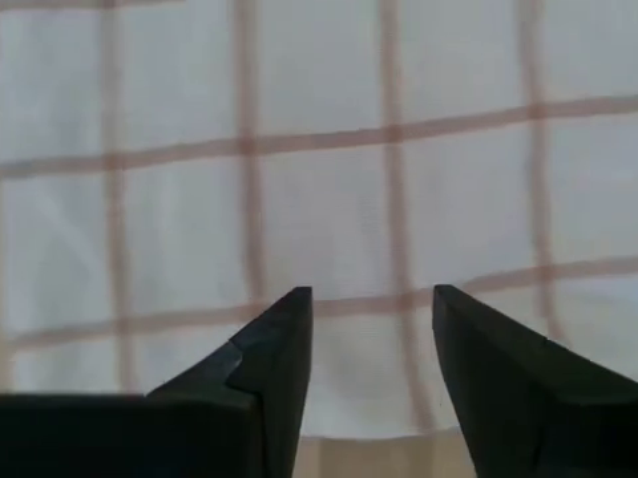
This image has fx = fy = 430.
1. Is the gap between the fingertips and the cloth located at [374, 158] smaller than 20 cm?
Yes
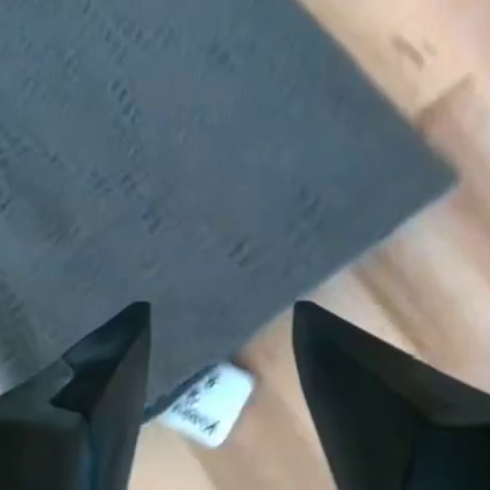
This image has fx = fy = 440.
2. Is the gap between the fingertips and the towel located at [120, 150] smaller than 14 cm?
Yes
